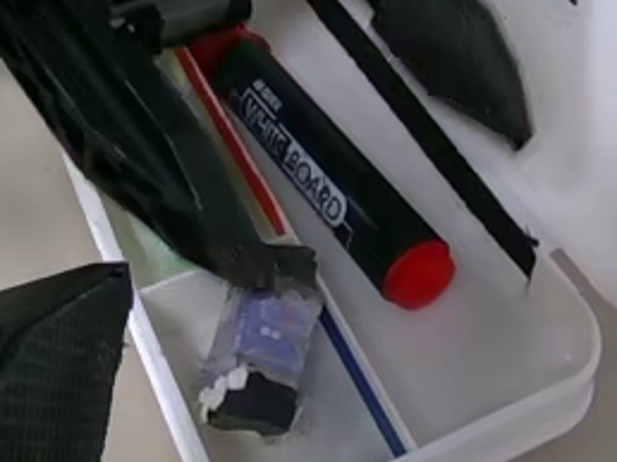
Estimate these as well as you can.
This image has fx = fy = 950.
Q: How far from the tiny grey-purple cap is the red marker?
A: roughly 0.051 m
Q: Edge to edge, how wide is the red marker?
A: roughly 0.017 m
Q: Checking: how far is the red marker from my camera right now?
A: roughly 0.217 m
